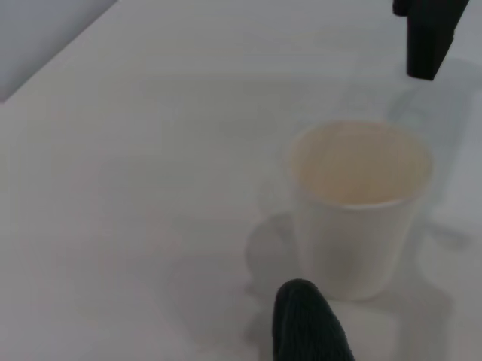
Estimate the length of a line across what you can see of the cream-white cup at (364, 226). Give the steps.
Physical size ≈ 9.7 cm
Endpoints: (357, 120), (370, 296)
Apparent size = √((370 - 357)² + (296 - 120)²) = 176 px
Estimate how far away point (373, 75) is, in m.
0.456
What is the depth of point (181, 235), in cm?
30.0
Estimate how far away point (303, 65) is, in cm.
48.1
